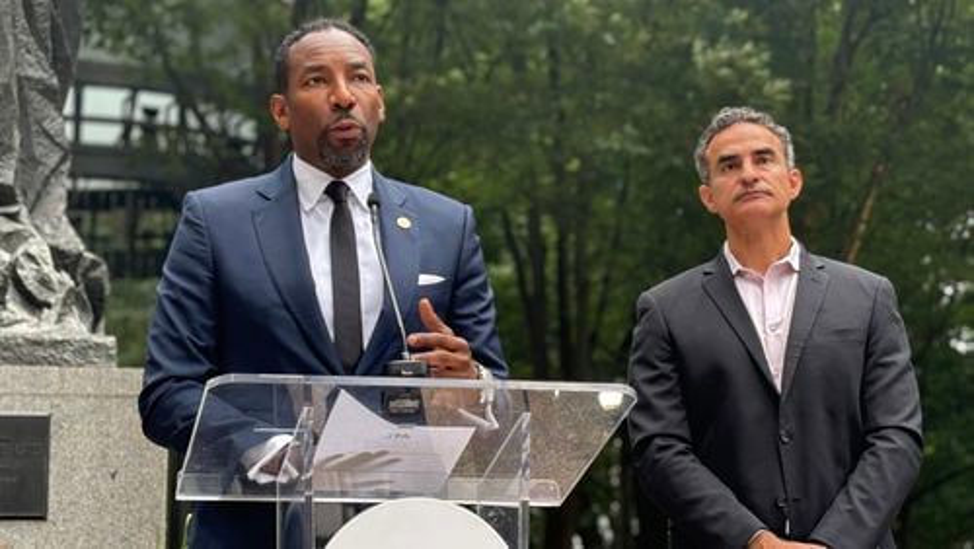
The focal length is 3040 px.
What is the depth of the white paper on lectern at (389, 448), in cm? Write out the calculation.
Opposite edges: (319, 437), (450, 475)
Physical size ≈ 27.1 cm
Size in pixels = √((450 − 319)² + (475 − 437)²) = 136 px
Depth = focal length × physical size ÷ size in pixels = 3040 × 27.1 ÷ 136 = 605.8 cm
